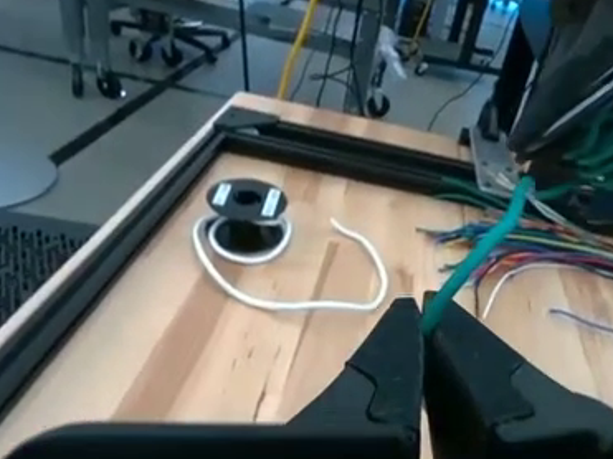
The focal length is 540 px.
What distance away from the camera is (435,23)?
3508 mm

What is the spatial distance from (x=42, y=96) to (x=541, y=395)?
2.665 metres

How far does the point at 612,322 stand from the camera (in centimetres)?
43.2

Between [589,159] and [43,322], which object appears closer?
[589,159]

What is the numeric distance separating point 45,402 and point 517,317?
33.8cm

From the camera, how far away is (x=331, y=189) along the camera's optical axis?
0.562 m

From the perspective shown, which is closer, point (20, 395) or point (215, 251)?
point (20, 395)

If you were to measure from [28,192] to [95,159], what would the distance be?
313 mm

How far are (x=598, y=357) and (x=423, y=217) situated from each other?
0.211 meters

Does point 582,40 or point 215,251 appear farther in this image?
point 215,251

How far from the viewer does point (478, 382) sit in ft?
0.217

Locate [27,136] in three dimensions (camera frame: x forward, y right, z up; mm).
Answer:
(2098, -1023, 346)

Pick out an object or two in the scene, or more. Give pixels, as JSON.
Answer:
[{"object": "green cord", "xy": [471, 263]}]

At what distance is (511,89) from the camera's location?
4.265 ft

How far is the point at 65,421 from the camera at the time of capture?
1.015ft

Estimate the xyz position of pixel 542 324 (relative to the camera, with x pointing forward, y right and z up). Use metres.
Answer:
(0.420, 0.195, -0.078)

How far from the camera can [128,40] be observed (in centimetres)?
304.9

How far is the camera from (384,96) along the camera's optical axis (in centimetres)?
269.6
